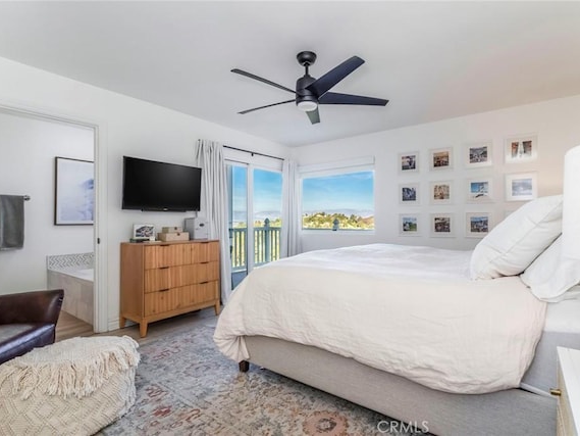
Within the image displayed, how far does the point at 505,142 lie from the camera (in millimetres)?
3558

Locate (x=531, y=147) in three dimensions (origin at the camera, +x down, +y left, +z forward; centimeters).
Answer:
(-83, -284, 340)

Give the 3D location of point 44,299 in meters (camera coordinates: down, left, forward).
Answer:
(0.54, 1.63, 2.08)

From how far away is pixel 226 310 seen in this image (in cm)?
215

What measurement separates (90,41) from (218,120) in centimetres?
188

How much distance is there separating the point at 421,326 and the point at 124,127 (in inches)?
137

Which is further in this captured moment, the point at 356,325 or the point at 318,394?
the point at 318,394

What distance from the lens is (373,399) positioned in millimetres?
1602

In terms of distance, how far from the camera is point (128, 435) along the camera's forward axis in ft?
5.35

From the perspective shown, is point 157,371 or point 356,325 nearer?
point 356,325

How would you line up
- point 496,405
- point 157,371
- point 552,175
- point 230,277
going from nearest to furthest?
point 496,405 → point 157,371 → point 552,175 → point 230,277

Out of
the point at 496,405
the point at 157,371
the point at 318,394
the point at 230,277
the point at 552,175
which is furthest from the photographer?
the point at 230,277

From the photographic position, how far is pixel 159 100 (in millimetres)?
3486

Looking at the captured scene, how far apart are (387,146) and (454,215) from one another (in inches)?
55.1

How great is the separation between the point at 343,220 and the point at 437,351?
12.5 ft

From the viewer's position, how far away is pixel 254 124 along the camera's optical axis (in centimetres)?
426

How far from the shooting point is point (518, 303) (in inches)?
48.6

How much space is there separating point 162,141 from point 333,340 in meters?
3.15

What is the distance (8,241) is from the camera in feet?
13.0

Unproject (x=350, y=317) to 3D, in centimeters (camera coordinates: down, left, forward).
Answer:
(54, -33, 162)

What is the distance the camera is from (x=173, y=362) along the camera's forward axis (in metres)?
2.43

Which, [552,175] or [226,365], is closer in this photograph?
[226,365]

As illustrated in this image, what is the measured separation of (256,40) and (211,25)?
33 centimetres
